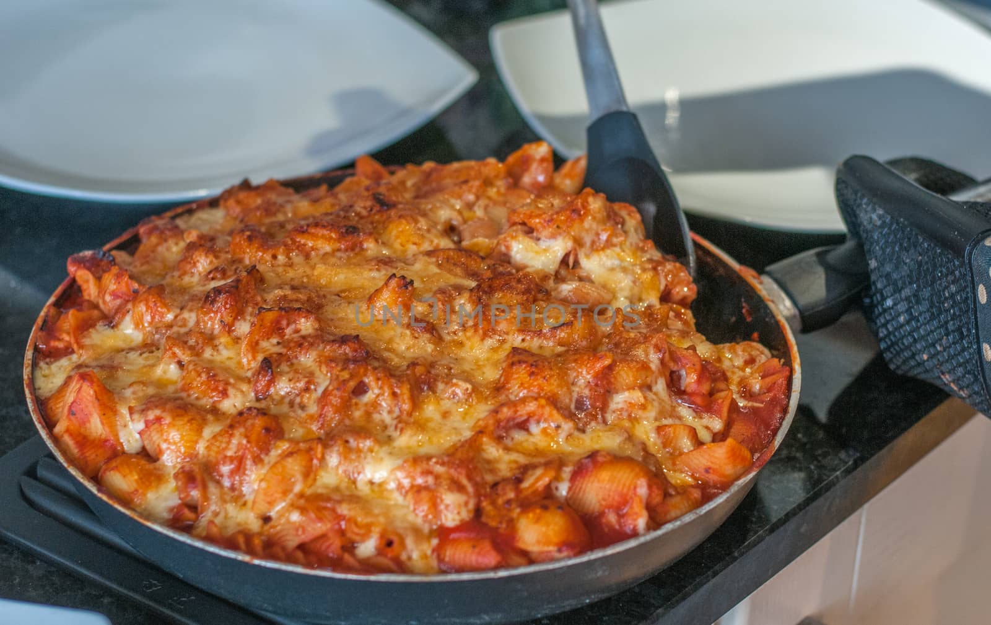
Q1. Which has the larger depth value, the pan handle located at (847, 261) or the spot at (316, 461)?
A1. The pan handle located at (847, 261).

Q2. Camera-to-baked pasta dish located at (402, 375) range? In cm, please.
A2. 46.6 cm.

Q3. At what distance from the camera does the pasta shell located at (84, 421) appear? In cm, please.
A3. 45.3 cm.

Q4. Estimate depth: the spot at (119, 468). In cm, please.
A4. 44.1 cm.

